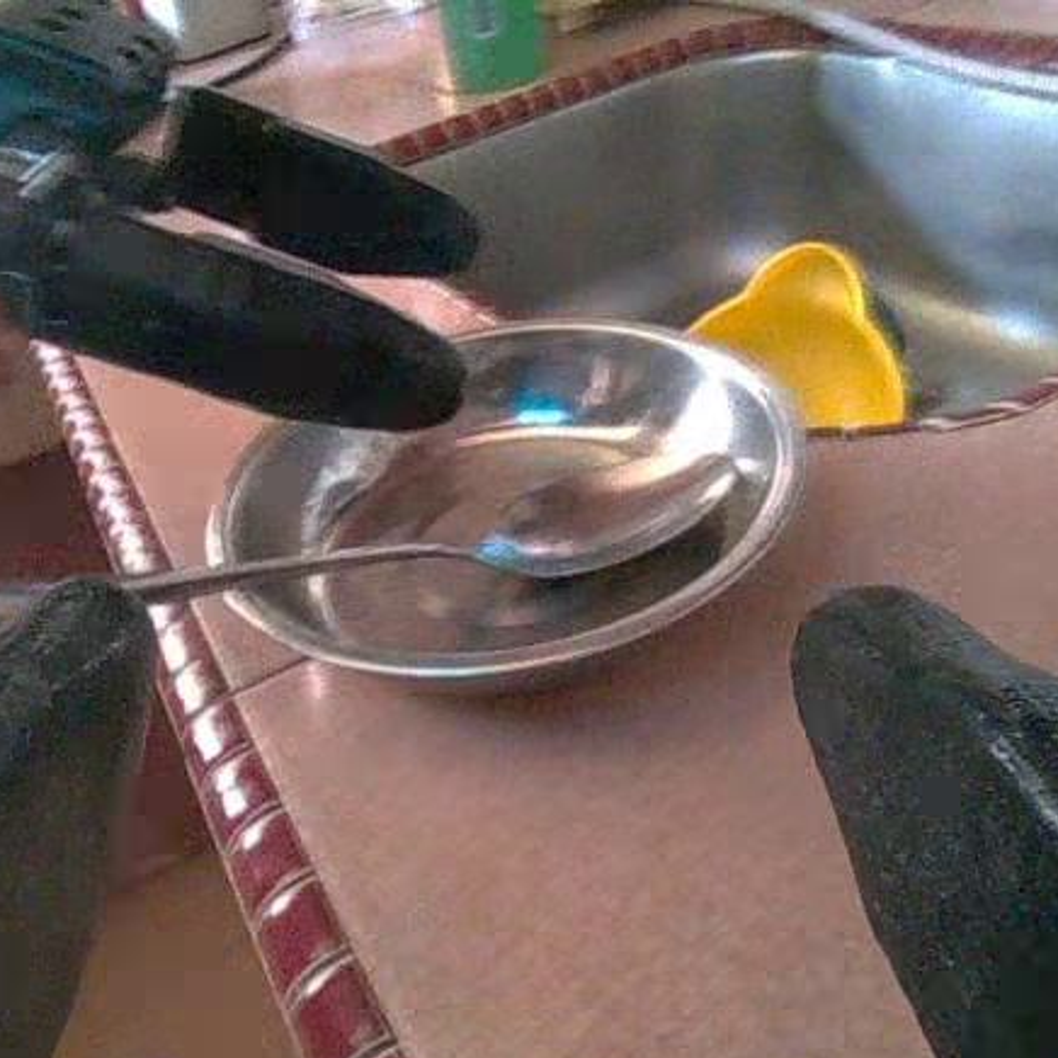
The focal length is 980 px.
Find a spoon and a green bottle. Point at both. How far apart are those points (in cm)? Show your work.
Spoon: pixel (593, 520), depth ≈ 23.7 cm
Green bottle: pixel (510, 42), depth ≈ 58.8 cm
Difference across the image ≈ 30.6 cm
Depth difference = 58.8 - 23.7 = 35.1 cm
Straight-line distance = √(difference across the image² + depth difference²) = √(30.6² + 35.1²) = 46.6 cm
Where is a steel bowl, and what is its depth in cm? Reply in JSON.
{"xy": [566, 399], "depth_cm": 28.8}
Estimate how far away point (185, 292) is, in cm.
16.3
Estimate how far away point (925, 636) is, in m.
0.08
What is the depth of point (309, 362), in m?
0.17
